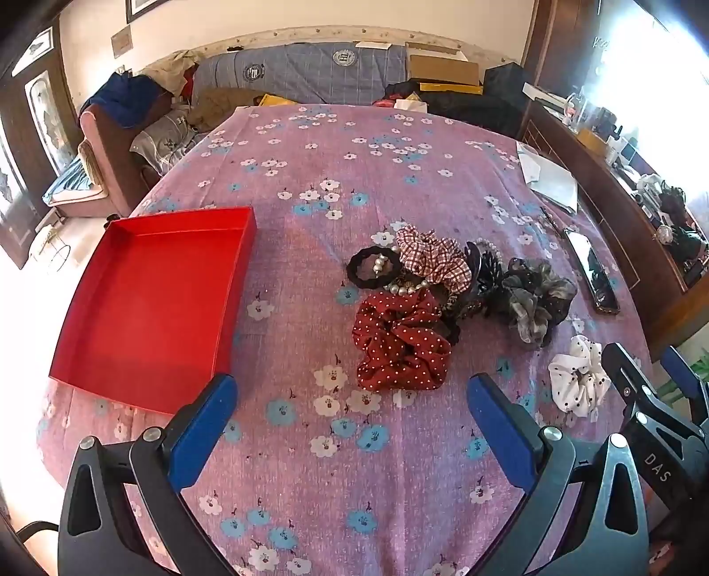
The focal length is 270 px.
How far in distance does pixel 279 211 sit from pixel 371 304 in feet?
0.635

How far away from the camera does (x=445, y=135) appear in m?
0.510

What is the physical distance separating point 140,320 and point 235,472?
0.192 meters

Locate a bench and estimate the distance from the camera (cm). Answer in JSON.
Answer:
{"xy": [337, 488], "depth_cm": 17.5}

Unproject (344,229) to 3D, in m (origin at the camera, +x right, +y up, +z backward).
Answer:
(-0.011, 0.080, -0.324)

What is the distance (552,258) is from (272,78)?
5.633 ft

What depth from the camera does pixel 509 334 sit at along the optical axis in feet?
0.838

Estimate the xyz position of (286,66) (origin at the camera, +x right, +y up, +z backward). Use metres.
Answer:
(-0.395, 1.361, -1.154)

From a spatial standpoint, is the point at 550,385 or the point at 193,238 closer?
the point at 550,385

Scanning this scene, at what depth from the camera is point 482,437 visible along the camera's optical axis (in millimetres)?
199

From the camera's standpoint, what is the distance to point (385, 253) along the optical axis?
0.292 m

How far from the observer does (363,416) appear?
0.209 meters

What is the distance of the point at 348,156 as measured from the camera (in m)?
0.425

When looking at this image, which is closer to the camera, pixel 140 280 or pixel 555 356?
pixel 555 356

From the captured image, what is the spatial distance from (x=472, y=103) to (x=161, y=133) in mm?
1720

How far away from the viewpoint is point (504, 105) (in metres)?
0.953

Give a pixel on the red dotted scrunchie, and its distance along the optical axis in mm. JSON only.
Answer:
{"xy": [401, 341], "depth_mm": 215}

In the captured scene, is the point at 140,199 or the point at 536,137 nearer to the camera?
the point at 536,137

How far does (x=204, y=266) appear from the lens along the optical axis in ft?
0.910
